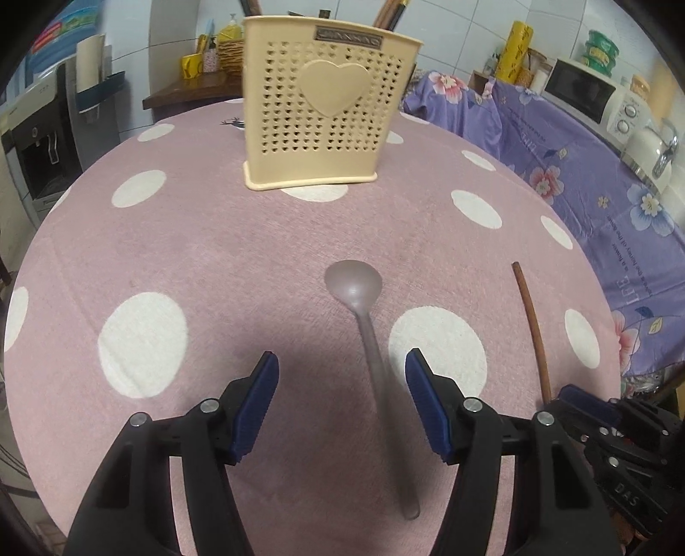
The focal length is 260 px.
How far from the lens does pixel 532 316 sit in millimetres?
178

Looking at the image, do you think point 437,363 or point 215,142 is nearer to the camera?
point 437,363

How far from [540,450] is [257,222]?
0.210 m

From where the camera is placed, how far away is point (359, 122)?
0.193 meters

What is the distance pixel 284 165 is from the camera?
0.680 ft

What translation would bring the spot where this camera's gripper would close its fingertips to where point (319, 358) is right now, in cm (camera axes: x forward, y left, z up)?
(0.5, 1.2, -0.3)

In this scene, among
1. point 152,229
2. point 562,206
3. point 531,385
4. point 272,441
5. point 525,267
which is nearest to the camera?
point 272,441

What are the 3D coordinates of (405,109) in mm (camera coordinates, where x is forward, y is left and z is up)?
(634, -186, 529)

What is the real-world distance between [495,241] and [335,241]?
0.553ft

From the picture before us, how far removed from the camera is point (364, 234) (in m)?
0.201

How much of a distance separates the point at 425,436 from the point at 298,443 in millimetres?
65

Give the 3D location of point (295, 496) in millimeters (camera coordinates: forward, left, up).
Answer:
(90, 22, -95)

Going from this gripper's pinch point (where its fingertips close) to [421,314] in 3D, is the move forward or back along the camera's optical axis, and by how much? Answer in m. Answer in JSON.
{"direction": "forward", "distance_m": 0.033}

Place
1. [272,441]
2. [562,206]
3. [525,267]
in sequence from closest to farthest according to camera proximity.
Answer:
[272,441], [525,267], [562,206]

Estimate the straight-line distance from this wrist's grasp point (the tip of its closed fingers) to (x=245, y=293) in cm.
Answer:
7.0

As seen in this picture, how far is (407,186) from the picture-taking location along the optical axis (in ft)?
0.857

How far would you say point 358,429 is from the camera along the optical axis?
0.116 metres

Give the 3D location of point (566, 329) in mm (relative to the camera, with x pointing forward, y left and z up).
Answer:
(181, -213, -40)

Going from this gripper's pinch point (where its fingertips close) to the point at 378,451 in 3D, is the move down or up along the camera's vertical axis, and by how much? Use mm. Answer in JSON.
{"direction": "down", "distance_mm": 46}

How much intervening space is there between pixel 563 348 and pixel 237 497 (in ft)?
0.853

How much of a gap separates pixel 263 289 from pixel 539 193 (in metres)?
0.847

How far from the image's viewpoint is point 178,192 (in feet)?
0.658

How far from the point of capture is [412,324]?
158 mm

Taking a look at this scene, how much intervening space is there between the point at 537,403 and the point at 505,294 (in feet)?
0.308

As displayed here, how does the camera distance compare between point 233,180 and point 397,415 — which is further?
point 233,180

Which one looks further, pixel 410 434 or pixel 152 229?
pixel 152 229

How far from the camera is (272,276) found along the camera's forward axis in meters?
0.162
